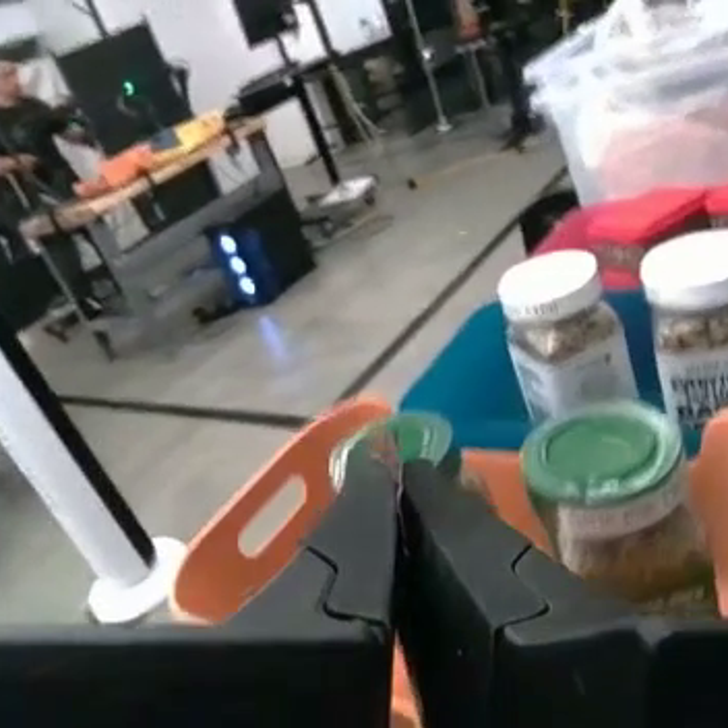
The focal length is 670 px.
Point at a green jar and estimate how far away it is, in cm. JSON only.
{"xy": [602, 456], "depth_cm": 19.1}
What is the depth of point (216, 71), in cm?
489.6
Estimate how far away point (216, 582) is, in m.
0.284
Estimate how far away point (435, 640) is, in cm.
7.7
